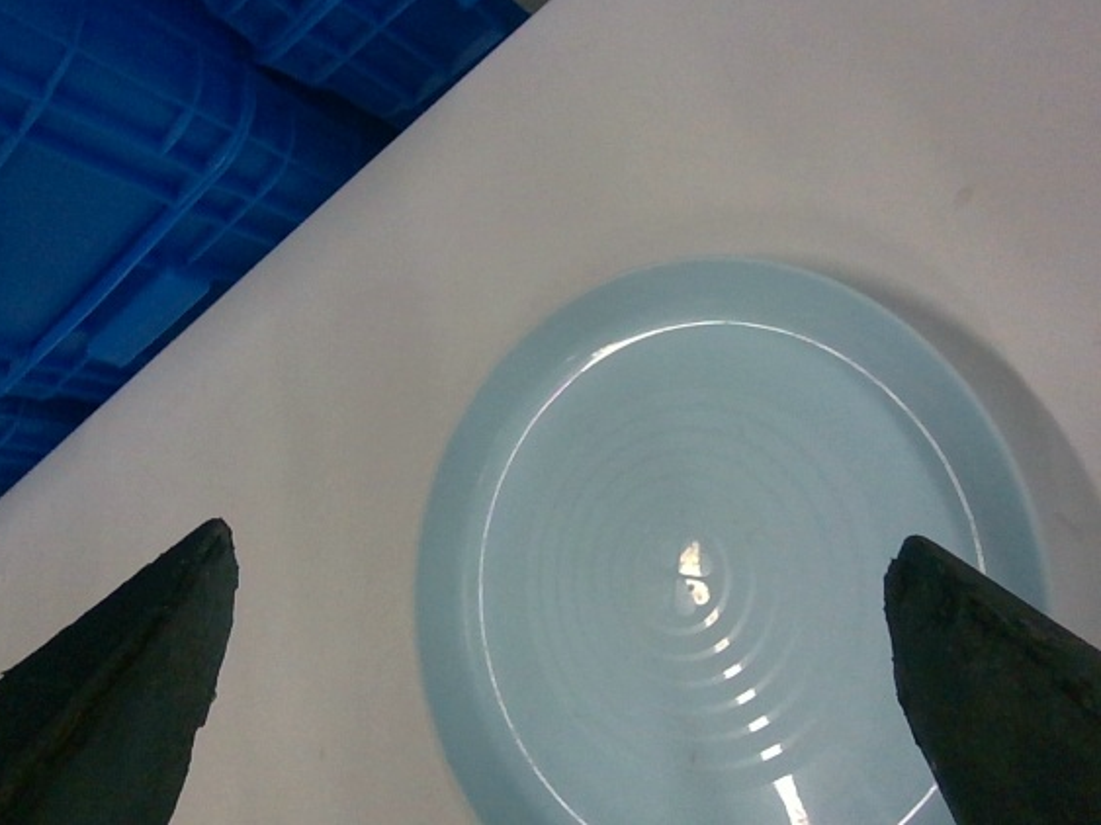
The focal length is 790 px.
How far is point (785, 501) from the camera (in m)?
0.22
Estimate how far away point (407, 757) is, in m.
0.28
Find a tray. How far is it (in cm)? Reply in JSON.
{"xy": [730, 554], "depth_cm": 22.5}
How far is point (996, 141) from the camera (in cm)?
21.0
